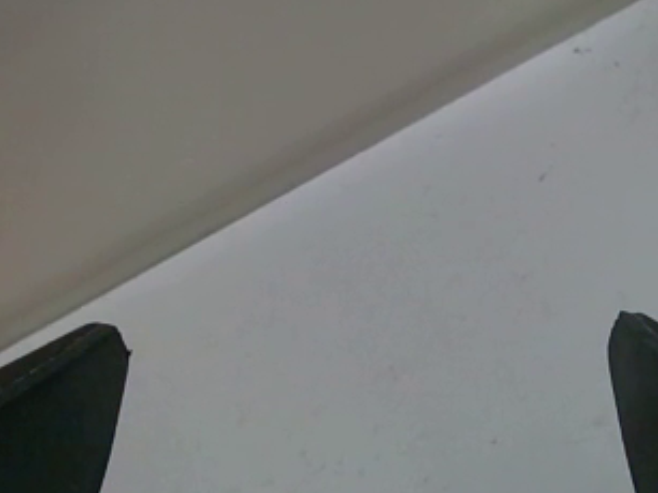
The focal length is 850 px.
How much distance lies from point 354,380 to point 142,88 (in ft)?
0.99

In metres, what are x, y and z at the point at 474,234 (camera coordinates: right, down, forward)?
(0.103, -0.008, 0.592)

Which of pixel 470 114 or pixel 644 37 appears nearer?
pixel 644 37

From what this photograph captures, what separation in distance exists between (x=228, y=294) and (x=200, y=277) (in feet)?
0.15

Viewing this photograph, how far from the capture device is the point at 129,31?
659 millimetres

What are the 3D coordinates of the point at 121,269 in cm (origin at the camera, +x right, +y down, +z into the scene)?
(-19.1, 2.1, 80.0)

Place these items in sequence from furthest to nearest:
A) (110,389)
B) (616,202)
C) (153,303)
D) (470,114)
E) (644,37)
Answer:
(153,303) → (470,114) → (644,37) → (616,202) → (110,389)

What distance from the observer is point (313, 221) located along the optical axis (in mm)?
698

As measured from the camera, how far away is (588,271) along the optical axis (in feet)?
1.71

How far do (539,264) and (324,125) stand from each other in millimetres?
264

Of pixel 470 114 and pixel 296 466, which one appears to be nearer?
pixel 296 466

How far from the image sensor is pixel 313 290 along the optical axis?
0.64 metres

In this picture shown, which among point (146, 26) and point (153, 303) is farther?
point (153, 303)

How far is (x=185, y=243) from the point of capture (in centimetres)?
79.3

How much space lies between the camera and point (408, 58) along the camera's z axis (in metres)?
0.70

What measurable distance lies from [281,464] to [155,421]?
0.14 metres

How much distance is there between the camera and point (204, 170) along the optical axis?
0.75 metres

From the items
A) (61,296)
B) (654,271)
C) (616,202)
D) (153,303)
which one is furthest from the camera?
(61,296)

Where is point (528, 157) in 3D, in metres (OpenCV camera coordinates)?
(0.147, -0.065, 0.613)

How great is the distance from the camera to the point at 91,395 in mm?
136

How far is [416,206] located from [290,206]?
13.1 centimetres

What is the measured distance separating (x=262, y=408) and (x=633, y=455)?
0.47m

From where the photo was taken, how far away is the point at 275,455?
1.828ft
